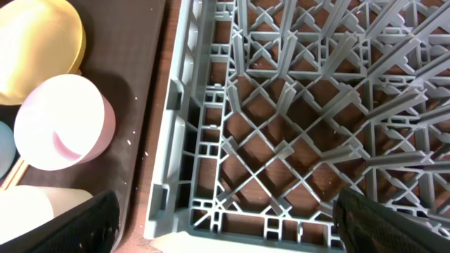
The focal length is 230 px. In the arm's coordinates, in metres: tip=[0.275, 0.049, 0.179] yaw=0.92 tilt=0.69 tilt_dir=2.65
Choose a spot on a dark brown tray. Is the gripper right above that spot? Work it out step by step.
Dark brown tray: pixel (121, 22)
Where the gripper would land: (243, 193)
Gap right in the picture ≈ -0.187 m
Gap up in the picture ≈ 0.254 m
Picture right, in the arm's axes = (cos(yaw), sin(yaw)) = (cos(0.92), sin(0.92)) = (0.606, 0.796)
Picture up, in the arm's axes = (-sin(yaw), cos(yaw)) = (-0.796, 0.606)
Move = gap right * picture right + gap up * picture up = -0.187 * (0.606, 0.796) + 0.254 * (-0.796, 0.606) = (-0.316, 0.005) m
Goal = tip + move = (0.275, 0.049) + (-0.316, 0.005) = (-0.041, 0.054) m
Length of the move = sqrt((-0.316)^2 + 0.005^2) = 0.316 m
Lined up (within 0.02 m)? 0.316 >= 0.02, so no
